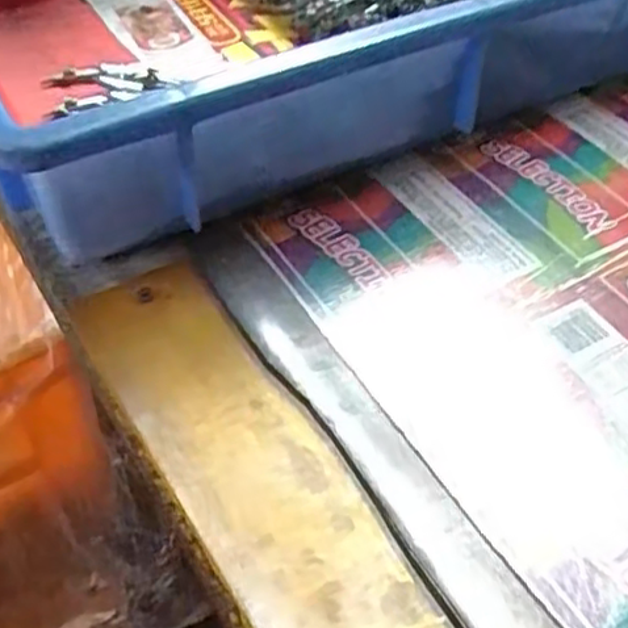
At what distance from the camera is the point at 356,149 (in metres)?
0.381

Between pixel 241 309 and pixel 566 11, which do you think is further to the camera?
pixel 566 11

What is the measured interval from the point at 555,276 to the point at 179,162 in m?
0.166

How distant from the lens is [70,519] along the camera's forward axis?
22.64 inches

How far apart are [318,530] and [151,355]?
99 mm

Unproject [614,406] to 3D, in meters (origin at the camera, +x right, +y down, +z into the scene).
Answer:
(0.113, 0.035, 0.302)

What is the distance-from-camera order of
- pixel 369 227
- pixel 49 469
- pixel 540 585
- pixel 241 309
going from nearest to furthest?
pixel 540 585 → pixel 241 309 → pixel 369 227 → pixel 49 469

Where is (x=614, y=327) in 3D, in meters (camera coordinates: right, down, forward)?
(0.123, 0.006, 0.328)

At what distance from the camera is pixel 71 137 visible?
0.938 feet

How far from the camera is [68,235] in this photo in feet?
1.119

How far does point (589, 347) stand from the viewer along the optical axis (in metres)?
0.321

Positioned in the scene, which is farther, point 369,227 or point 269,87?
point 369,227

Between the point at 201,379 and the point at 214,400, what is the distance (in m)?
0.011

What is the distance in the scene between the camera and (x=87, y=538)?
0.584 meters

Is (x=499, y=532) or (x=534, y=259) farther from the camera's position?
(x=534, y=259)

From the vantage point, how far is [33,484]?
556 mm

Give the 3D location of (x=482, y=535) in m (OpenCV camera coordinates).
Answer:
(0.055, 0.072, 0.263)

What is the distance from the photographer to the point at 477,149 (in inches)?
16.01

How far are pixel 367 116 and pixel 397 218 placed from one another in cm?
4.9

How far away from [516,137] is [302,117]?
0.414 ft

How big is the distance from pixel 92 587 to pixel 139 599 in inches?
1.39

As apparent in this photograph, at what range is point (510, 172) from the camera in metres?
0.389

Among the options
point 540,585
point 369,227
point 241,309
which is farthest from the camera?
point 369,227
